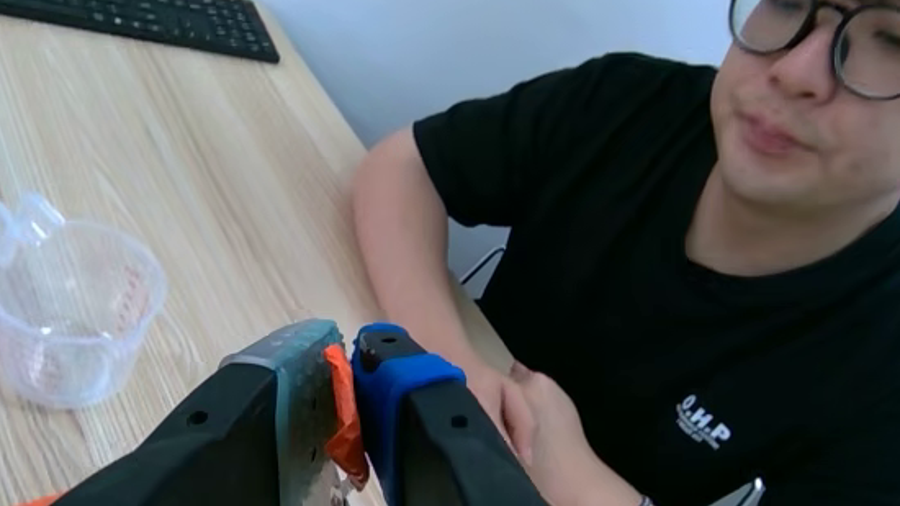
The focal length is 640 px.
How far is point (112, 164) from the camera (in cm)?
54.9
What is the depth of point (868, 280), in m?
0.475
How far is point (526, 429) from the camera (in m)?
0.475
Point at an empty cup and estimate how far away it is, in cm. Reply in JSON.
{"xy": [64, 305], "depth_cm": 42.8}
